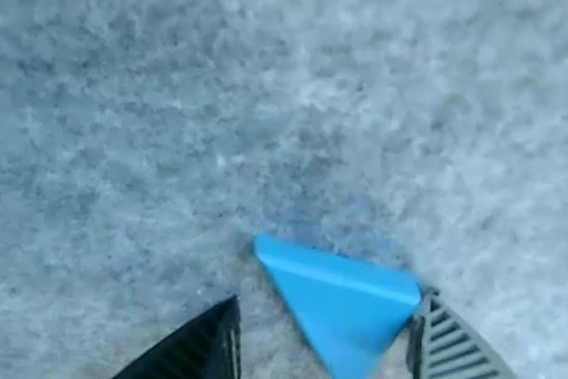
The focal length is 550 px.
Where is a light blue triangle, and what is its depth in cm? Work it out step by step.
Pixel: (340, 306)
Opposite edges: (298, 321), (384, 267)
Size in pixels = sqrt((384 - 298)^2 + (321 - 267)^2) = 102 px
True size ≈ 2.1 cm
Depth = focal length * true size / size in pixels = 550 * 2.1 / 102 = 11.3 cm
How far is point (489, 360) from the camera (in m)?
0.10
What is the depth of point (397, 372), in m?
0.13
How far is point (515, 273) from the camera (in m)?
0.12
